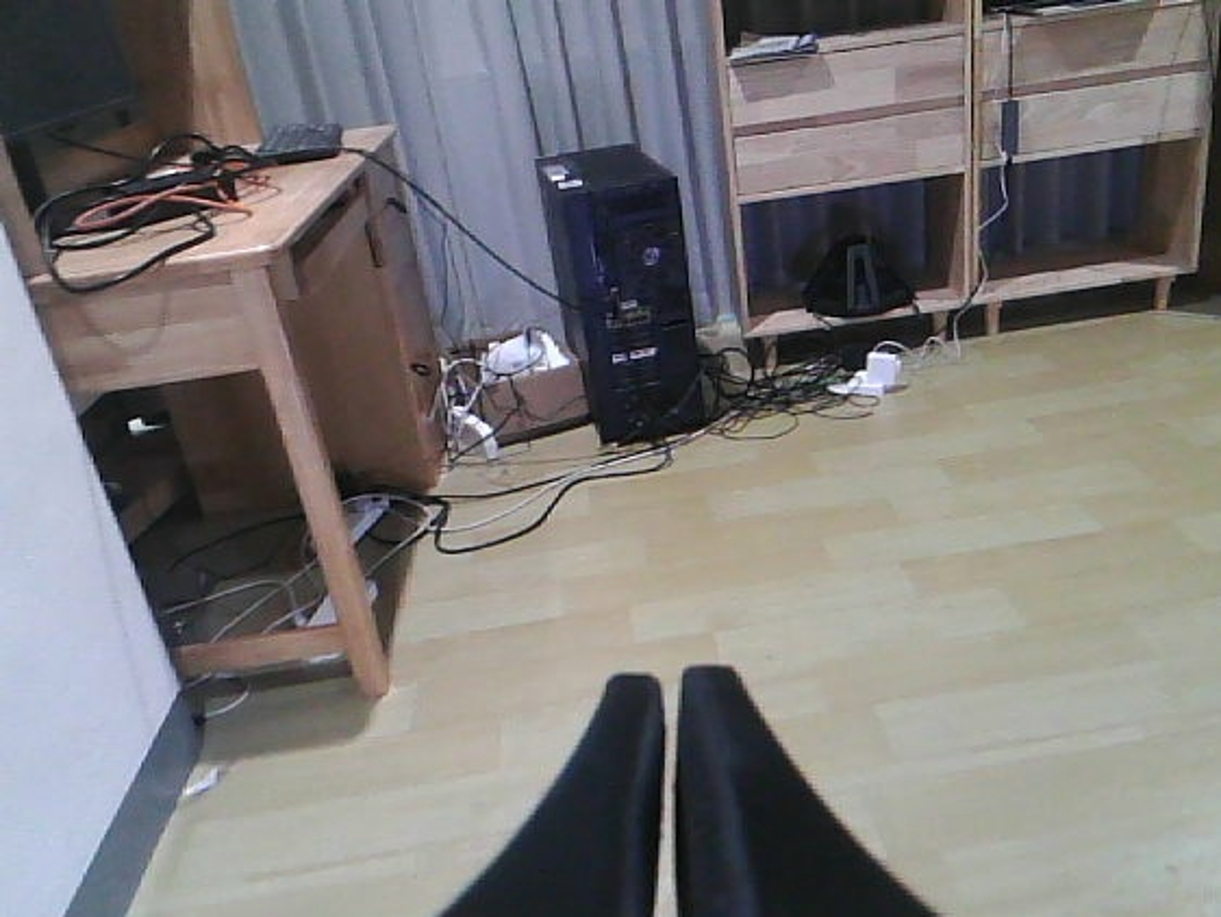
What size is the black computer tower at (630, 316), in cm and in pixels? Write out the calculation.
Real size ≈ 70.3 cm
Edge pixels: (602, 147), (650, 437)
Size in pixels = √((650 − 602)² + (437 − 147)²) = 294 px
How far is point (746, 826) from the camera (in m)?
0.084
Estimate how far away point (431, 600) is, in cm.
197.9
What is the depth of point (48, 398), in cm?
137.8
